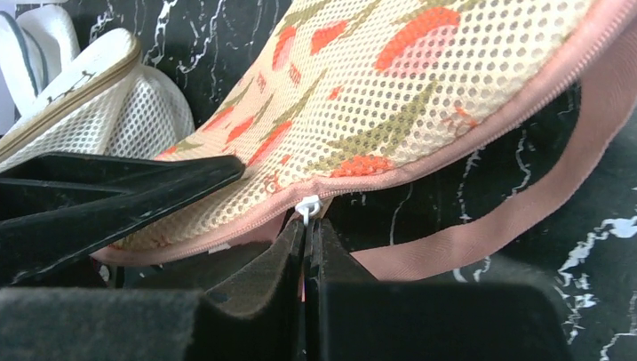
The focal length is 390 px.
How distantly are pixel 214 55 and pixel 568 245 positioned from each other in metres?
0.28

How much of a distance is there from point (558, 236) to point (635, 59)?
0.279ft

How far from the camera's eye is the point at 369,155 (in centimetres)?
12.4

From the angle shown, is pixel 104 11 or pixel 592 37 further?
pixel 104 11

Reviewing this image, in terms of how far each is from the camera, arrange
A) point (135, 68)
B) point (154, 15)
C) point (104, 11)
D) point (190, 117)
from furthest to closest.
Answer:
point (104, 11) → point (154, 15) → point (190, 117) → point (135, 68)

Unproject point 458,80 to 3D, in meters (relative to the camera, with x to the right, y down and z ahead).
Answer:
(0.040, -0.029, 0.109)

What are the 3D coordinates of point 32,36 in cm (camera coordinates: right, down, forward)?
(-32.1, -16.1, 43.7)

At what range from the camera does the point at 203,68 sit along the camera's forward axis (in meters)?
0.33

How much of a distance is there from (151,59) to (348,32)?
28.3 cm

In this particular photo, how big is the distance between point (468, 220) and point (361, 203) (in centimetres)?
6.9

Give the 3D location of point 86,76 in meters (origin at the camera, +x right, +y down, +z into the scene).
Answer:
(-0.201, -0.090, 0.338)

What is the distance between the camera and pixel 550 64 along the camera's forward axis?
94mm

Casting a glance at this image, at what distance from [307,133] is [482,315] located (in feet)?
0.38

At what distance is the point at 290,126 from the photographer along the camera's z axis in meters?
0.16

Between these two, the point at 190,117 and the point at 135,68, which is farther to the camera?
the point at 190,117

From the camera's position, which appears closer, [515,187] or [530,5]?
[530,5]

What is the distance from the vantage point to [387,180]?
12.3 cm

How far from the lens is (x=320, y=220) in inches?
5.34

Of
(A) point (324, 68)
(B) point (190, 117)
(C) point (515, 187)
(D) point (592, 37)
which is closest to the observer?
(D) point (592, 37)

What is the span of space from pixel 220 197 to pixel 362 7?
0.10 m

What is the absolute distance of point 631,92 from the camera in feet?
0.53

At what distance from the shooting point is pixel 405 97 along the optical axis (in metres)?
0.12

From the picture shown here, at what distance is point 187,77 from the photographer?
34.5 centimetres
